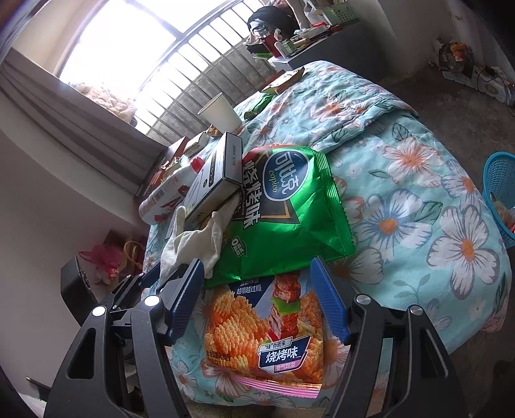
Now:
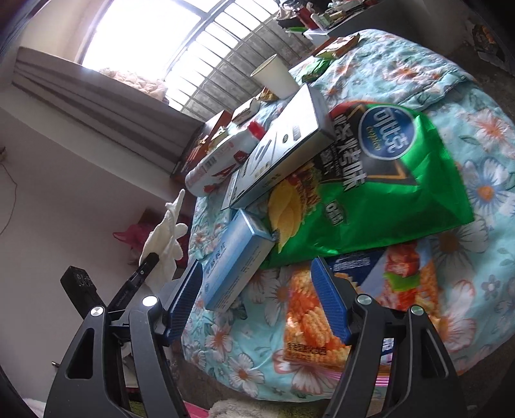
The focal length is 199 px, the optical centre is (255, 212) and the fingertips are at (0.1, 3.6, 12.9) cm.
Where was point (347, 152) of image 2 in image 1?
[252, 194]
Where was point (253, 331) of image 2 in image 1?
[187, 342]
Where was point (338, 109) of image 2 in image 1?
[249, 155]
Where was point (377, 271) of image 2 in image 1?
[266, 296]
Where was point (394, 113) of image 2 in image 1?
[292, 157]
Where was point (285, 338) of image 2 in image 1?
[205, 346]
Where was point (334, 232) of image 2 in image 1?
[238, 262]
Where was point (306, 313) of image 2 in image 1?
[217, 327]
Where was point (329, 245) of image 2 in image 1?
[235, 272]
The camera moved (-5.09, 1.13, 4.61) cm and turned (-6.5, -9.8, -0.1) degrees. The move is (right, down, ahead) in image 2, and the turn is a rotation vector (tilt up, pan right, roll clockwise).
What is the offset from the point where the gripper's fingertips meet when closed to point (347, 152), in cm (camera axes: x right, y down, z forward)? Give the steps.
Same point in image 1: (252, 194)
Lens distortion: too large to triangulate
Estimated depth ≈ 15.9 cm
Right of the camera ≈ 8.3 cm
Down from the camera ≈ -5.4 cm
From the fingertips = (right, down, depth) - fingertips = (8.3, -5.4, 15.9) - (0.1, 3.6, 12.9) = (8.2, -9.0, 3.0) cm
Between the fingers? no
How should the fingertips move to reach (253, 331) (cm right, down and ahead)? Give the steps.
Same point in image 1: (187, 342)
Lens distortion: too large to triangulate
Estimated depth ≈ 20.5 cm
Right of the camera ≈ -0.2 cm
Down from the camera ≈ 14.2 cm
From the fingertips = (right, down, depth) - fingertips = (-0.2, 14.2, 20.5) - (0.1, 3.6, 12.9) = (-0.3, 10.6, 7.6) cm
Between the fingers? no
